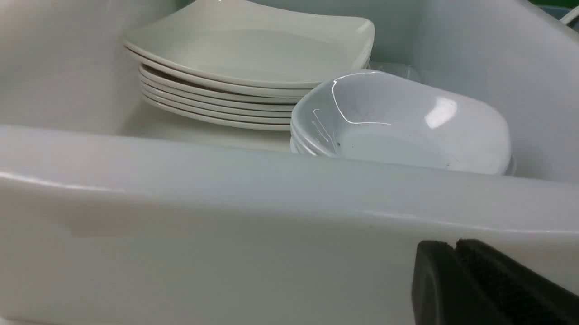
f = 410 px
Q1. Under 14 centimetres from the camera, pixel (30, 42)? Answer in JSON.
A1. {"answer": false}

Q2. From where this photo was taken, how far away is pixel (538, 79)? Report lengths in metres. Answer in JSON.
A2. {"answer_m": 0.301}

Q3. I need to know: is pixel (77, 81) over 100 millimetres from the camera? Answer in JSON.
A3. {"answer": true}

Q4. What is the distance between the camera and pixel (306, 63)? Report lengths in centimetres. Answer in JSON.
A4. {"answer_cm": 44.3}

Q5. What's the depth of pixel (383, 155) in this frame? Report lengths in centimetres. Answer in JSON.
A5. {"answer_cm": 25.7}

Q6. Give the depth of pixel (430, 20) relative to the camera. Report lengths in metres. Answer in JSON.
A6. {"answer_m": 0.552}

